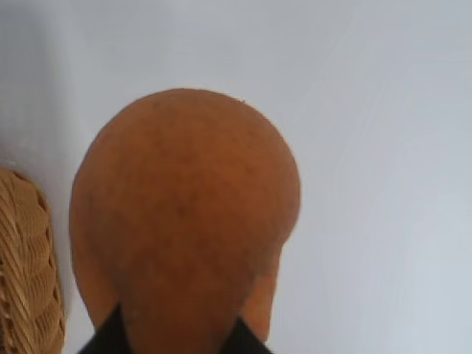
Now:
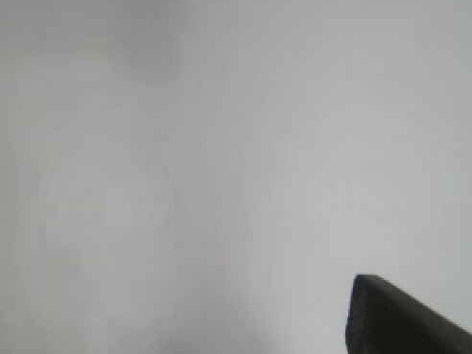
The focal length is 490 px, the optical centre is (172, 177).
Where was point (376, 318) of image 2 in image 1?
on the gripper
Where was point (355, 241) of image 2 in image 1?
out of view
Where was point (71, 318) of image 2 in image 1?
out of view
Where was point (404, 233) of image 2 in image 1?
out of view
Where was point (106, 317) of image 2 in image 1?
out of view
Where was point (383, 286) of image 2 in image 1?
on the gripper
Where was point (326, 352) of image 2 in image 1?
out of view
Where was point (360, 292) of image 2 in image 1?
on the gripper
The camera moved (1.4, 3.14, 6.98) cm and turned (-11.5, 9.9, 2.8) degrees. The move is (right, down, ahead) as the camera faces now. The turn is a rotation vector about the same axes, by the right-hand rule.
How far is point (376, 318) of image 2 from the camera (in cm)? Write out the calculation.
In image 1: it moves with the camera, so can't triangulate
Depth ≈ 10.8 cm
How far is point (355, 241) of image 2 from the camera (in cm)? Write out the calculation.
In image 1: out of view, so can't triangulate
Depth ≈ 26.8 cm
